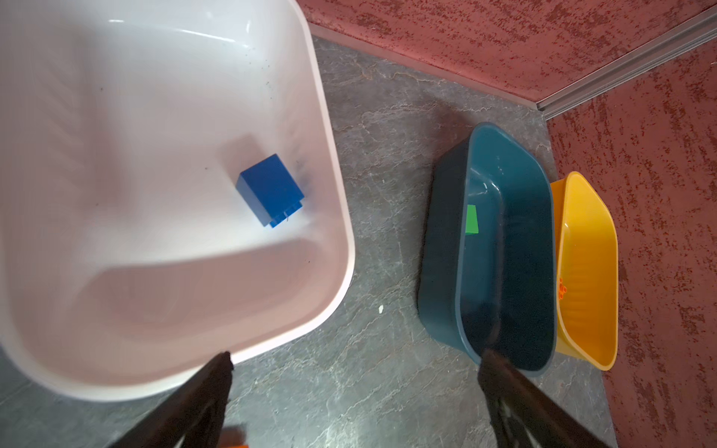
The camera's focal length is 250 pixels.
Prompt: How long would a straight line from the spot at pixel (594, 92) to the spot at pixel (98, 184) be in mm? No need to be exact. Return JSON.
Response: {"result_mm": 743}

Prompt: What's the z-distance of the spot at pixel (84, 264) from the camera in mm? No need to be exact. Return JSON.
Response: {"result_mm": 149}

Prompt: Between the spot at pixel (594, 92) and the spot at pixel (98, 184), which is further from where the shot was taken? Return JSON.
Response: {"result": "spot at pixel (594, 92)"}

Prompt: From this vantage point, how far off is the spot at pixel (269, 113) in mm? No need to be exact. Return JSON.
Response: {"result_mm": 230}

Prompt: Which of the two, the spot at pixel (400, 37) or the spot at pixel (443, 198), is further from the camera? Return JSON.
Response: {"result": "spot at pixel (400, 37)"}

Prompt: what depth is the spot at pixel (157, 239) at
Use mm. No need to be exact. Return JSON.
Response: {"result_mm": 175}

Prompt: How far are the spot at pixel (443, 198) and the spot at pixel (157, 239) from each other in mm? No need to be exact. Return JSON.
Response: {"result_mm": 261}

